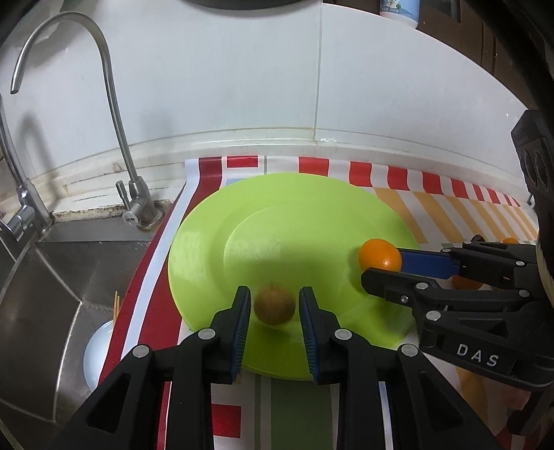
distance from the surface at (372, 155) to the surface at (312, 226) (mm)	166
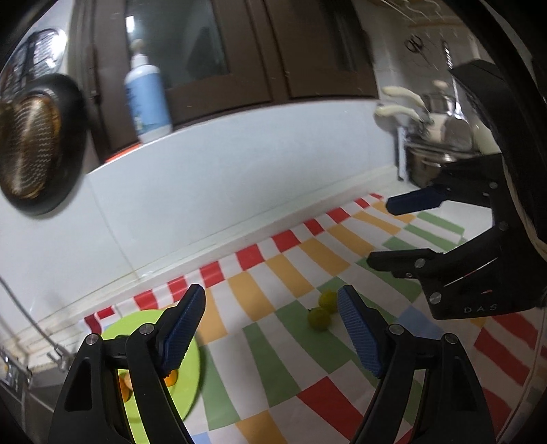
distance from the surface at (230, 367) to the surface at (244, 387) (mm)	33
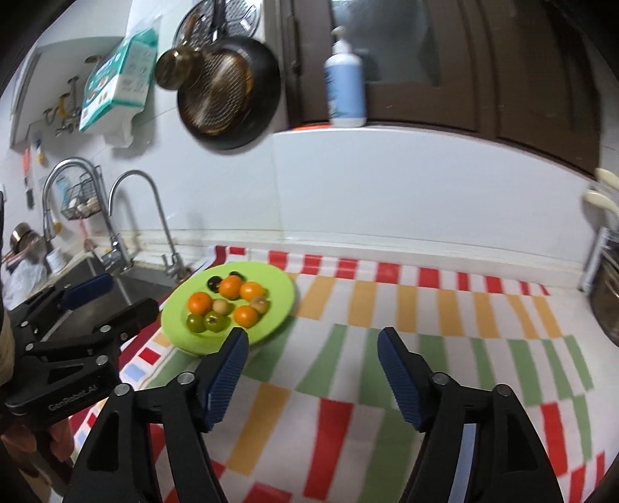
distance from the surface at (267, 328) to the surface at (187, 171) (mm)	385
